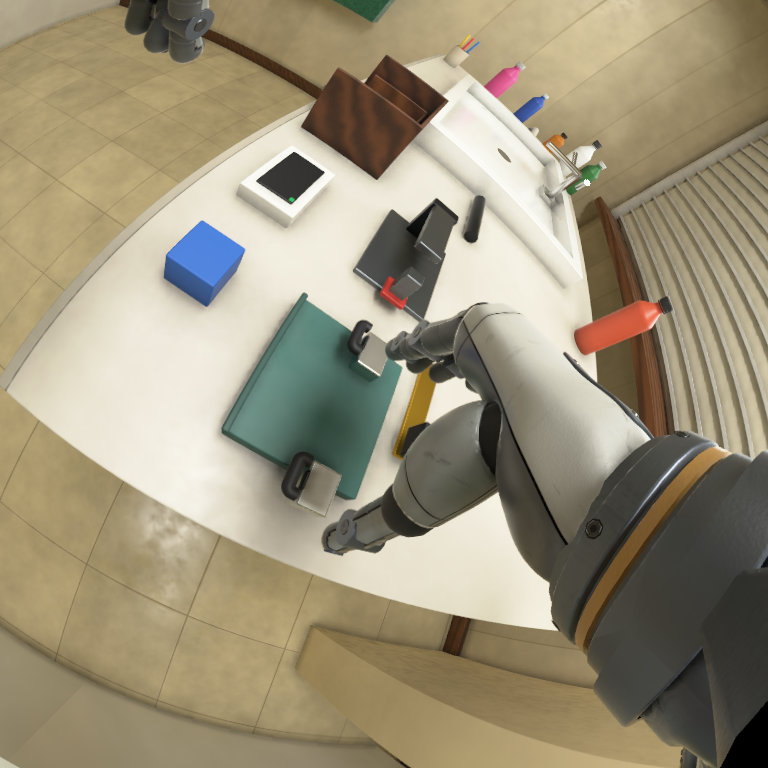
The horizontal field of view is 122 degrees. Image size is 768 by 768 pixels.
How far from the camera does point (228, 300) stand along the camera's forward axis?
0.290 metres

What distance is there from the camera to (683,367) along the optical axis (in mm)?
1048

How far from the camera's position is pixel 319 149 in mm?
418

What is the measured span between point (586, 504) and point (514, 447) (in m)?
0.023

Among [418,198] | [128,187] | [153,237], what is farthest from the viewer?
[128,187]

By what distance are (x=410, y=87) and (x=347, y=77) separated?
0.212 meters

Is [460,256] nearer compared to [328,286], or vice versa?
[328,286]

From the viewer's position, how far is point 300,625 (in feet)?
3.161

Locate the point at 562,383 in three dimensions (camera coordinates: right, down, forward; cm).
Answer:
(4.6, 0.0, 8.5)

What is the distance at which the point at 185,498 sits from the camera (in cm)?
22.5

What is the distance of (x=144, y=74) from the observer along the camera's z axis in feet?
3.780

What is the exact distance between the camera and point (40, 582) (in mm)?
562

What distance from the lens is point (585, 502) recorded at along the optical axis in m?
0.063

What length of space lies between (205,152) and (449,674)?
7.138 ft

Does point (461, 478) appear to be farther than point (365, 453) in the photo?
No

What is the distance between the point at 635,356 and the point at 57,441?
1921 mm

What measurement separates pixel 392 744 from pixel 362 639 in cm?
56.7

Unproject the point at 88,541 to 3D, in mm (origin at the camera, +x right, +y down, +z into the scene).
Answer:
(-825, 440, 698)

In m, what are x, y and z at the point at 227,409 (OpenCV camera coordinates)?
(-0.123, 0.020, 0.264)

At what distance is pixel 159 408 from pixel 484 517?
34.7 cm

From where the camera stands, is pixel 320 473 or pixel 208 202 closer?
pixel 320 473

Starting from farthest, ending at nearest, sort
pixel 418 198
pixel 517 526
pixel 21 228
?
pixel 21 228 → pixel 418 198 → pixel 517 526

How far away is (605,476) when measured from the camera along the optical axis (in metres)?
0.064
